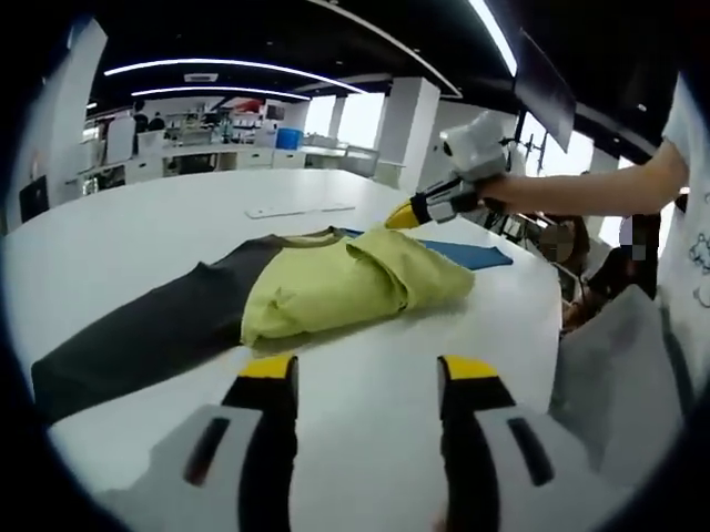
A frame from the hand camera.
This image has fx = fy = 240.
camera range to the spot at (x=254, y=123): 5.092 metres
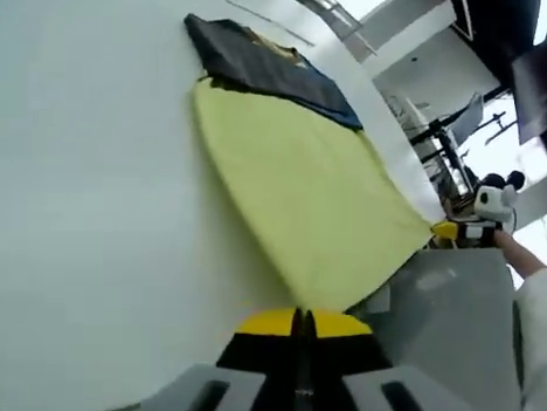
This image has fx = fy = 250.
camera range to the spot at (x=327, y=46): 0.704 metres
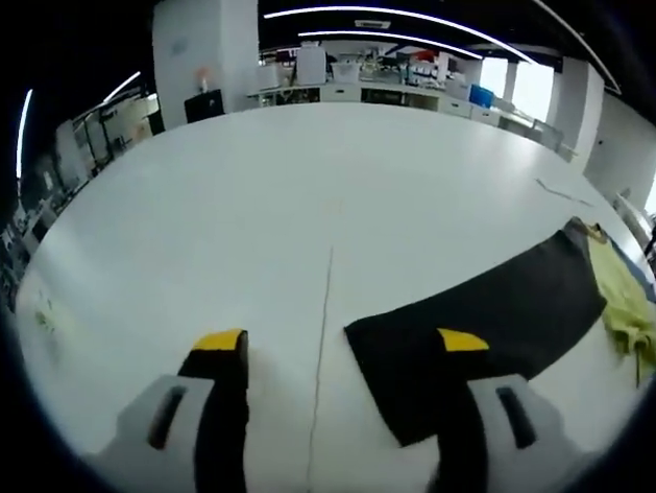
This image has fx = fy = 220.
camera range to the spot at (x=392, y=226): 0.205 metres
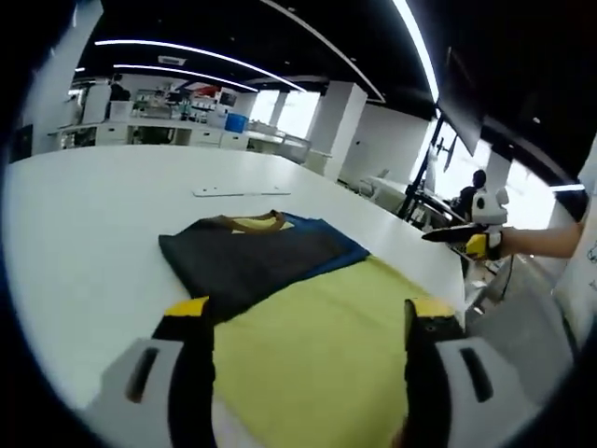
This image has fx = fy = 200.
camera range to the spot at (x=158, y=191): 0.333 metres
